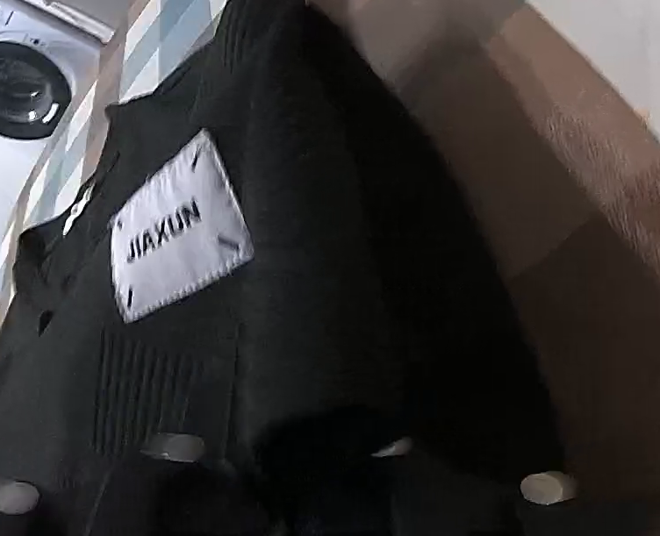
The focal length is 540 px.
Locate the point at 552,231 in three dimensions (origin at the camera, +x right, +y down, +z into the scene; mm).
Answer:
(51, -7, 116)

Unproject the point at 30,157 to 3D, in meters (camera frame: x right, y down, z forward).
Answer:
(-1.381, -0.493, 2.183)

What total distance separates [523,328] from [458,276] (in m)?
0.020

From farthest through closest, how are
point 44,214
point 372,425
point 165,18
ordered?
1. point 44,214
2. point 165,18
3. point 372,425

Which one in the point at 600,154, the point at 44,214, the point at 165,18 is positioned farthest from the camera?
the point at 44,214

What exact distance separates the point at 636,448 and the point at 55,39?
82.74 inches

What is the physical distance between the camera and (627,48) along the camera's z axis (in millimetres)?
110

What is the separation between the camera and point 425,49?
163mm

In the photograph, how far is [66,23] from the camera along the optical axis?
1.664 m

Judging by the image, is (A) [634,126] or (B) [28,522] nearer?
(B) [28,522]

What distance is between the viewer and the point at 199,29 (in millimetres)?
329

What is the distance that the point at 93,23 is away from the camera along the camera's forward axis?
4.950 ft

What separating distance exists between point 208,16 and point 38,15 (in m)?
1.769

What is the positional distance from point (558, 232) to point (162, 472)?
0.094 m

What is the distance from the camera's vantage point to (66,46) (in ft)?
5.620

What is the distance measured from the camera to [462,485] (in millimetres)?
77

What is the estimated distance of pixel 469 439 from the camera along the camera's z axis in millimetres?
110

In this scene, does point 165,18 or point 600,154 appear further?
point 165,18

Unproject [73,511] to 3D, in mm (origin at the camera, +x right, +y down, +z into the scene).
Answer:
(-38, 39, 70)

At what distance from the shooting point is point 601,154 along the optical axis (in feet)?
0.363

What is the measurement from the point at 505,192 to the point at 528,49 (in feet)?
0.139
